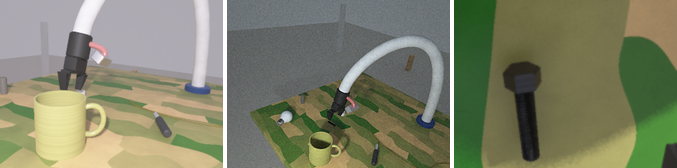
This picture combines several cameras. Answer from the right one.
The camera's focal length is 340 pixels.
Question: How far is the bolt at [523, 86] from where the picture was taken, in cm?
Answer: 12.6 centimetres

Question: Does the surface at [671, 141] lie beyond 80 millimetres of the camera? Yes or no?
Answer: yes

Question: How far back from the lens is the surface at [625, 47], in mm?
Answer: 145 millimetres

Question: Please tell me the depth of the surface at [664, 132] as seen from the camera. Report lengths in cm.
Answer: 17.4 centimetres

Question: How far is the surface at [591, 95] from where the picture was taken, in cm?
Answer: 15.1 centimetres

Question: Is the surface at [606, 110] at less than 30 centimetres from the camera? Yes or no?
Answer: yes

